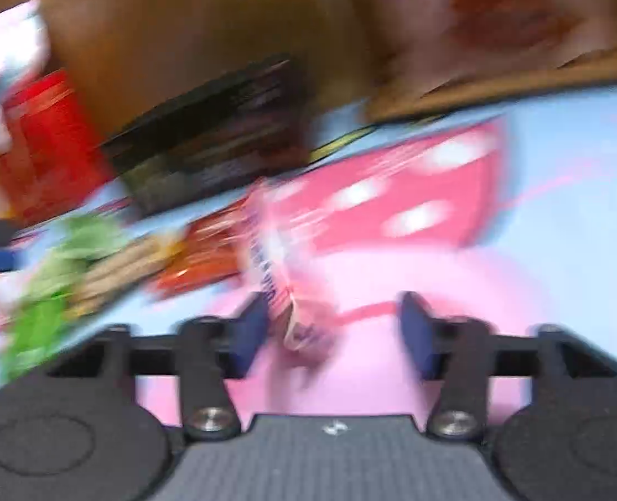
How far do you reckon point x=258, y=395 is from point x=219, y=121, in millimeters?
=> 215 millimeters
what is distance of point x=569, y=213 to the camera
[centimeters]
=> 16.1 centimeters
